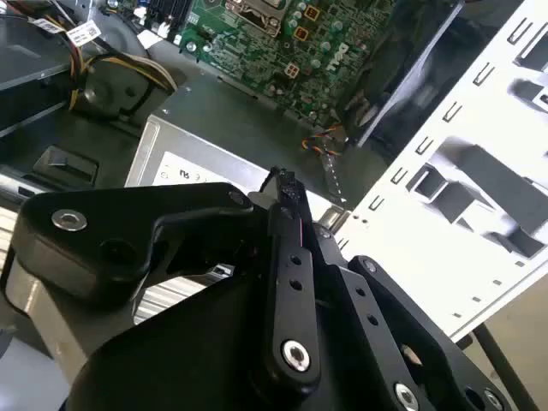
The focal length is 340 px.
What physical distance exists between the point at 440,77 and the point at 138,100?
0.284m

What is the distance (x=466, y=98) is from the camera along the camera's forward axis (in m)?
0.178

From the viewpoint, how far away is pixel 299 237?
0.106 m

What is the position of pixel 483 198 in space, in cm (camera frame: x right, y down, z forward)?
(24.0, -0.8, 38.4)

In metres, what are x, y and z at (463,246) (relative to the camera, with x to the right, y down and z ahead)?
(0.254, 0.055, 0.448)

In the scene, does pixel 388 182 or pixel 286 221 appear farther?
pixel 388 182

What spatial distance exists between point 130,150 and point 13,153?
12.1 cm

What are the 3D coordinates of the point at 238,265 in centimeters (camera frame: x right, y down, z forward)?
(-1.1, 2.0, 11.0)

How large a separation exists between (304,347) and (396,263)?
1.420 ft

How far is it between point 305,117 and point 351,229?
162 millimetres

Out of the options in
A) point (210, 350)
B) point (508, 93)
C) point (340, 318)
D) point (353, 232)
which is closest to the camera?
point (210, 350)

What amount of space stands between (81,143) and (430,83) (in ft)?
0.944

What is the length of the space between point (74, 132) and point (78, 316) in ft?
0.986

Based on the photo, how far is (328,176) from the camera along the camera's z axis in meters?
0.266

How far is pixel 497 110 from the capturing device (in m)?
0.346

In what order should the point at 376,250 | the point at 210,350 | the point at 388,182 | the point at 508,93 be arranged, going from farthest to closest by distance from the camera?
the point at 376,250
the point at 508,93
the point at 388,182
the point at 210,350

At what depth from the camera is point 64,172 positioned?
224 millimetres

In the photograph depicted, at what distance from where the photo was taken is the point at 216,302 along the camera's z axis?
0.248 feet

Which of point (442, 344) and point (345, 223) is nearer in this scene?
point (442, 344)

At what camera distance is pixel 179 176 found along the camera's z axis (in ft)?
0.727

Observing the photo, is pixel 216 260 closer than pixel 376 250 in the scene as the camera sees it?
Yes

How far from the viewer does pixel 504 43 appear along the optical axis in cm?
16.4

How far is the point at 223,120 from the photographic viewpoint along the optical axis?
252 millimetres
